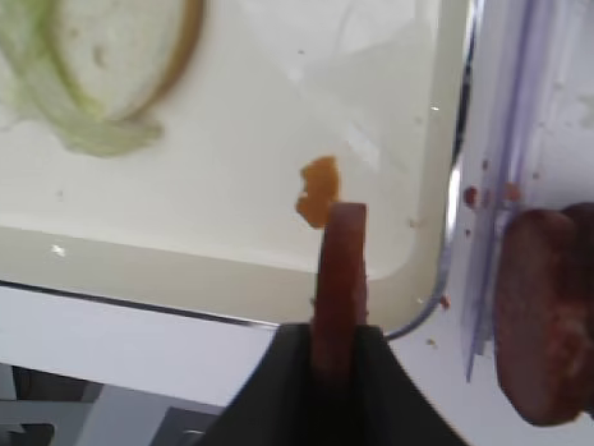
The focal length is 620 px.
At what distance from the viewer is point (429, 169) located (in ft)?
0.655

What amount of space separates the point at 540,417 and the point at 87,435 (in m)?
0.414

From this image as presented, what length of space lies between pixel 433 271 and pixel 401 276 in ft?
0.065

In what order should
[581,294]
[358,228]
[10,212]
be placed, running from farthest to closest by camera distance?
1. [10,212]
2. [581,294]
3. [358,228]

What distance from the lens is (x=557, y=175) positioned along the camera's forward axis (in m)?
0.193

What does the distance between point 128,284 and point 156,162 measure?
4.4 cm

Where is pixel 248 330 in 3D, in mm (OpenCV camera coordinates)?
(-19, 42, 247)

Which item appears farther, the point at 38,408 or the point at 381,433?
the point at 38,408

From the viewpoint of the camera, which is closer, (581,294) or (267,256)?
(581,294)

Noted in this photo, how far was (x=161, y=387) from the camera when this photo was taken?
0.270m

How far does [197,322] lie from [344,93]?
111 millimetres

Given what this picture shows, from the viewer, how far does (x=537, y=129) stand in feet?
0.618

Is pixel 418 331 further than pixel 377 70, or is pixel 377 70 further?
pixel 418 331

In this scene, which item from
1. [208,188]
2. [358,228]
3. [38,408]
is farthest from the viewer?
[38,408]

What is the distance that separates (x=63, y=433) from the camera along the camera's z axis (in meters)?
0.493

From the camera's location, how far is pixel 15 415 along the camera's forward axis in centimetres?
47.5

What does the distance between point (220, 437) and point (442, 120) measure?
0.138 m

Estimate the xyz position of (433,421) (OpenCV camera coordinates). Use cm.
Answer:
(1.8, 2.7, 8.4)

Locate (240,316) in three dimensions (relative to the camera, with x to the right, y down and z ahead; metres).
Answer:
(-0.019, 0.031, 0.213)

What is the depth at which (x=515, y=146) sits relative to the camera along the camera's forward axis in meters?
0.192

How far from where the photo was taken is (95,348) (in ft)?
0.882

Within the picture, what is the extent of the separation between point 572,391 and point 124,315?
172 mm

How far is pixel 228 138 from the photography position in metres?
0.212
